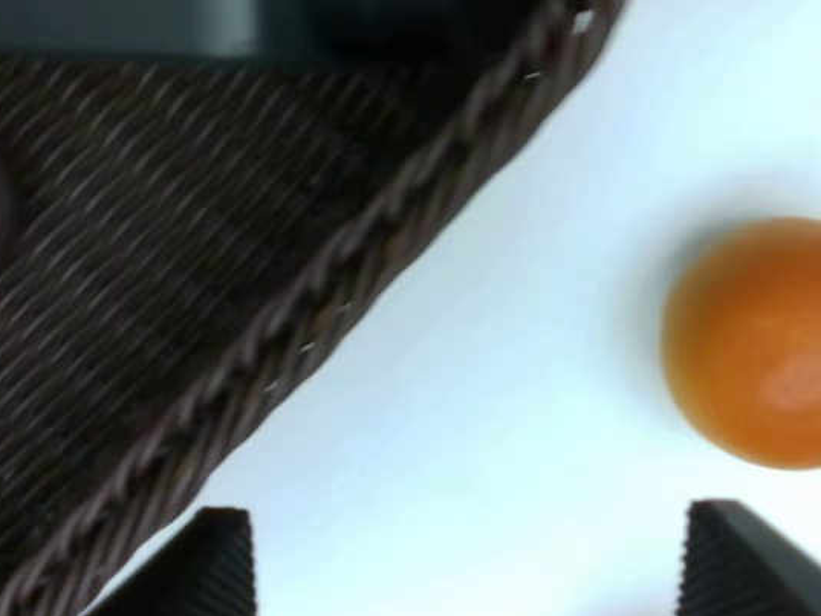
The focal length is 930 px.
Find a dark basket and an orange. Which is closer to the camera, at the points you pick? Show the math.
Dark basket: pixel (220, 217), depth ≈ 26.9 cm
Orange: pixel (791, 324), depth ≈ 22.4 cm
Depths: 22.4 < 26.9
Closer to the camera: orange
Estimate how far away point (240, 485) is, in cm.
29.9
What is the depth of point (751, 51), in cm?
26.0
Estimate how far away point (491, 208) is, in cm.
27.5
